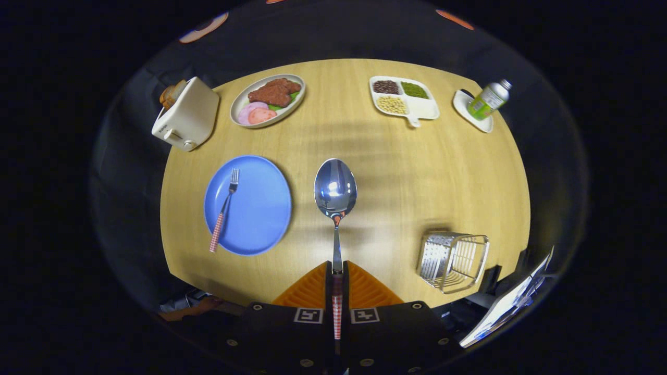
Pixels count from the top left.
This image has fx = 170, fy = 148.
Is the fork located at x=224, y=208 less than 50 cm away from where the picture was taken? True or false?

True.

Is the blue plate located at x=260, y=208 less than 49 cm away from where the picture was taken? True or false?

True.

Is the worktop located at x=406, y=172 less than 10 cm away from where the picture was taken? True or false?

False.

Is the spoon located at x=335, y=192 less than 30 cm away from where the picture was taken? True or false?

True.

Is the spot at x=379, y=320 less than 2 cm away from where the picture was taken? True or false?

False.

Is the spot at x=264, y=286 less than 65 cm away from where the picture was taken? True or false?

True.

